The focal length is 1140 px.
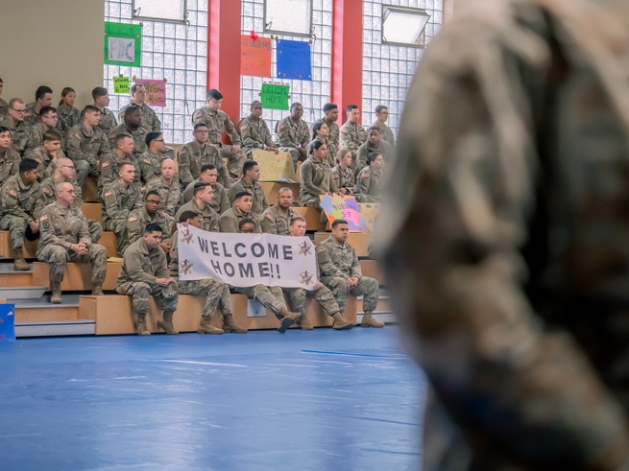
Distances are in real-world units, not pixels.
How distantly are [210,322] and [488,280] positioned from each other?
1390 centimetres

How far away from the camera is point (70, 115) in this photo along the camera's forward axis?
17166 millimetres

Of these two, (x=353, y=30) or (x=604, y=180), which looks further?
(x=353, y=30)

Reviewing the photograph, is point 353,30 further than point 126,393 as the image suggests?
Yes

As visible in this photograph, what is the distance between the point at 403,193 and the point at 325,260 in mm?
14787

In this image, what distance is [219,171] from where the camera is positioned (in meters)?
17.1

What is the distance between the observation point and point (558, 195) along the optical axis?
3.74 feet

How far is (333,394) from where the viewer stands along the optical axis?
28.2ft

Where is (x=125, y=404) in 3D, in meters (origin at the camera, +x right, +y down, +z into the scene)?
(-1.32, 1.18, 8.05)

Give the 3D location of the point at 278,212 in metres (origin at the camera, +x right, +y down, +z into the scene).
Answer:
(-0.50, -0.33, 16.27)

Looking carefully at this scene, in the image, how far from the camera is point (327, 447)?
6323 millimetres

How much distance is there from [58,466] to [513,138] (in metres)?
5.09

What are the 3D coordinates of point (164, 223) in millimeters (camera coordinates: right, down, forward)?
(-1994, -155, 15305)

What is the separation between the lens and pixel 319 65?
21.3 meters

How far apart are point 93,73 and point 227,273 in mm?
5160

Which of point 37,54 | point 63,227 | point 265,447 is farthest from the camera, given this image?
point 37,54

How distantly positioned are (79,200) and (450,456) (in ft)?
46.9

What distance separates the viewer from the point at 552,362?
1.08 m

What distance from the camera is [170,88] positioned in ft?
64.9

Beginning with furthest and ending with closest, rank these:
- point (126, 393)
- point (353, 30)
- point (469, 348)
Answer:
point (353, 30)
point (126, 393)
point (469, 348)

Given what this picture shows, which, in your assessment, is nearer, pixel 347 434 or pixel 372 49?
pixel 347 434

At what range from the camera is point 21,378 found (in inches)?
374

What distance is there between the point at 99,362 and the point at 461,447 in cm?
997
